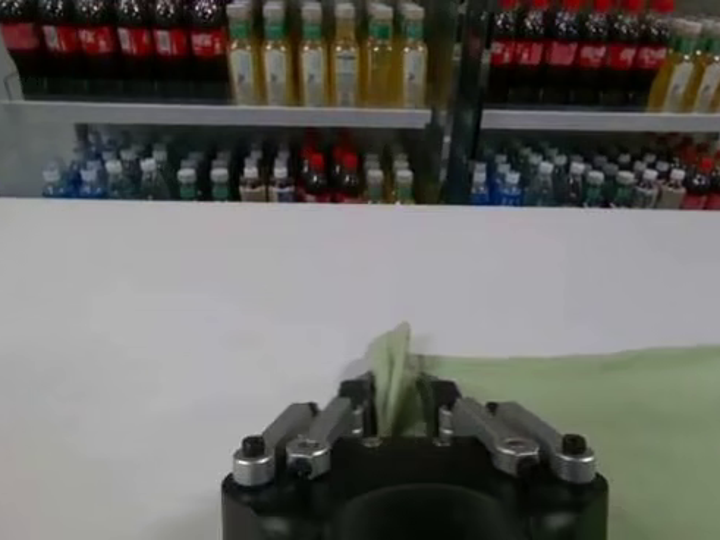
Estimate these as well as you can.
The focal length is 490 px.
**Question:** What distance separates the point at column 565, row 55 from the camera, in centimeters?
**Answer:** Approx. 99.2 cm

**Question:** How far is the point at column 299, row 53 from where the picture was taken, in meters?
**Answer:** Approx. 1.008 m

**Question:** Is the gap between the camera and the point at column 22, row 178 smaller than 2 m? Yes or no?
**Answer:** Yes

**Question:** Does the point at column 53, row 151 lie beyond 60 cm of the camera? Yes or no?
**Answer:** Yes

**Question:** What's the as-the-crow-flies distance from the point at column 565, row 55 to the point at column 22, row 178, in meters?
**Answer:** Approx. 1.226 m

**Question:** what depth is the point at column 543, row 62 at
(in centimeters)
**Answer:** Approx. 100.0 cm

